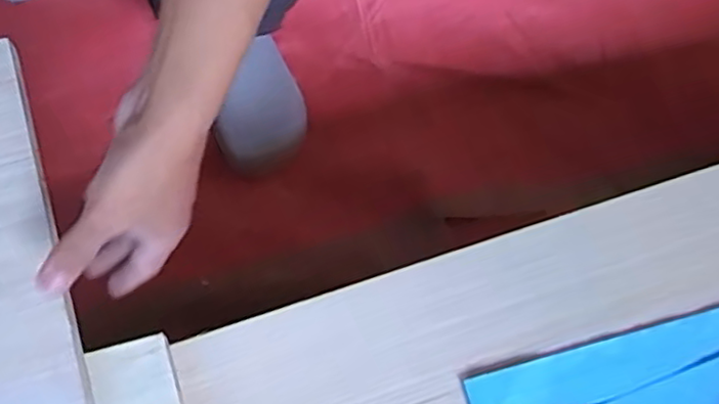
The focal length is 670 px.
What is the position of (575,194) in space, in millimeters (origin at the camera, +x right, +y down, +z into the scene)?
(227, -8, 729)

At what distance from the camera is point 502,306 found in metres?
0.465

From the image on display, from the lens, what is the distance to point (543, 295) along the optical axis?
18.66 inches

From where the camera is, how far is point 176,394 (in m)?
0.413

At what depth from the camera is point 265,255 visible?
0.680m

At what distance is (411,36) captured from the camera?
759 millimetres

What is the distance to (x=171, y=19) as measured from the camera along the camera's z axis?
327 mm

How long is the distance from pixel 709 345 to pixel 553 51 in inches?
15.01

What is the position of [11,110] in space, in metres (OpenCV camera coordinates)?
(-0.234, -0.061, 0.437)

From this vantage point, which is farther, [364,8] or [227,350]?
[364,8]

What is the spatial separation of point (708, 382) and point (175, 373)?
0.352 meters

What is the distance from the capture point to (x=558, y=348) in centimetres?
46.0

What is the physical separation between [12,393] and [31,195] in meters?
0.123

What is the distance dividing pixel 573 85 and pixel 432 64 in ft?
0.503

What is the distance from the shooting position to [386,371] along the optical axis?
437 millimetres

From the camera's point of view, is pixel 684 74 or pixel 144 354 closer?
pixel 144 354

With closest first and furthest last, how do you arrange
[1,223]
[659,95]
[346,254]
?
1. [1,223]
2. [346,254]
3. [659,95]

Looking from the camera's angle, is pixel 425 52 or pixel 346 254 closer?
pixel 346 254

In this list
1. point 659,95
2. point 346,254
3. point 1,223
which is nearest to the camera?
point 1,223

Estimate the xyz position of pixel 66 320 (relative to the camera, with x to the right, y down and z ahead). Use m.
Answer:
(-0.179, 0.072, 0.397)

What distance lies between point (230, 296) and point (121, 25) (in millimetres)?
395

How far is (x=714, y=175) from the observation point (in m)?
0.504

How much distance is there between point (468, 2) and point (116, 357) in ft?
1.733
